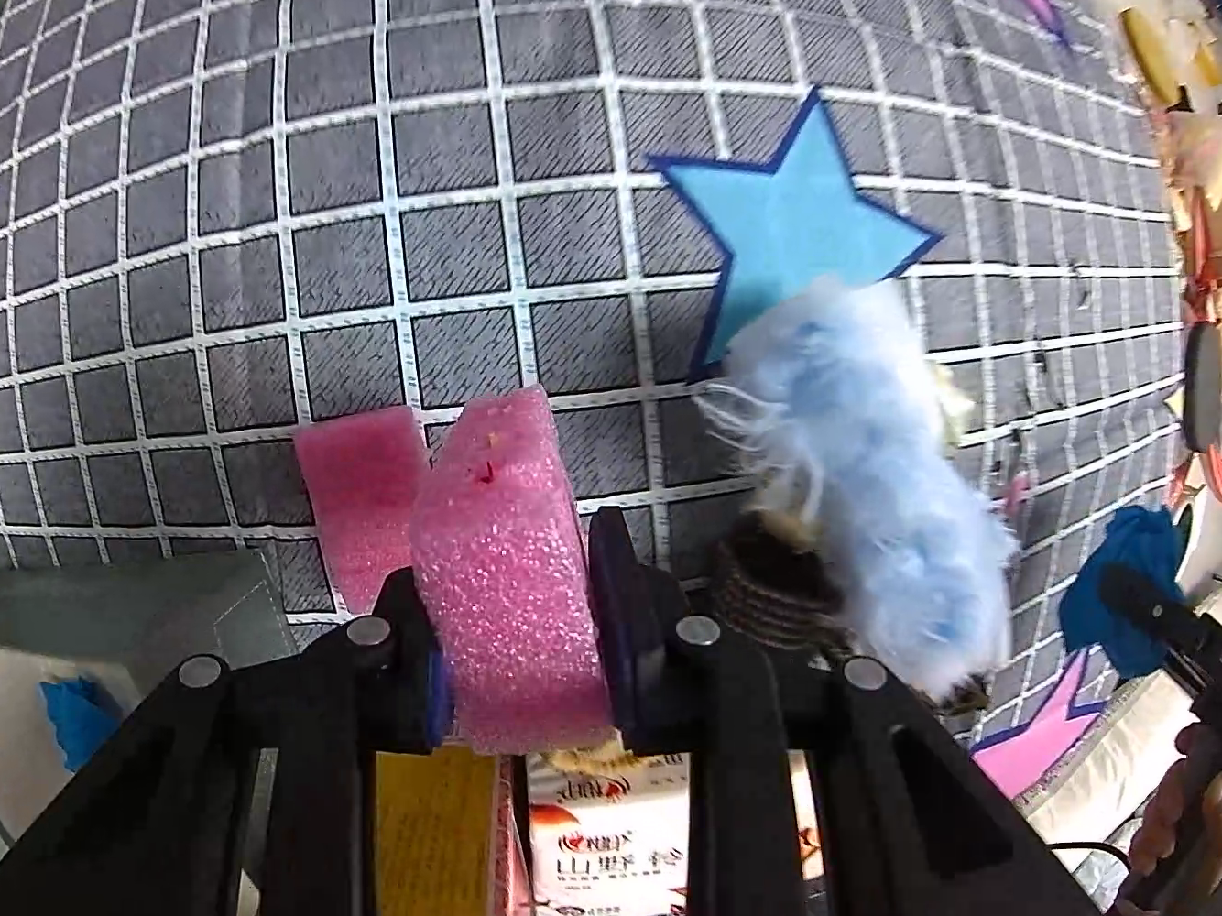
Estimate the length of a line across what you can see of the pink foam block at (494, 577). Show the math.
Physical size ≈ 2.4 cm
Edges: (419, 592), (584, 561)
Size in pixels = √((584 - 419)² + (592 - 561)²) = 168 px
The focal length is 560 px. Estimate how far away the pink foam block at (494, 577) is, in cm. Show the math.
Distance from the camera = focal length · physical size / size in pixels = 560 · 2.4 / 168 = 8.0 cm
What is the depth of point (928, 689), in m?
0.119
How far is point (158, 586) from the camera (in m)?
0.170
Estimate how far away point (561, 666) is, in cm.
7.6
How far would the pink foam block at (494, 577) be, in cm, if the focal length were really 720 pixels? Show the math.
Distance from the camera = focal length · physical size / size in pixels = 720 · 2.4 / 168 = 10.3 cm
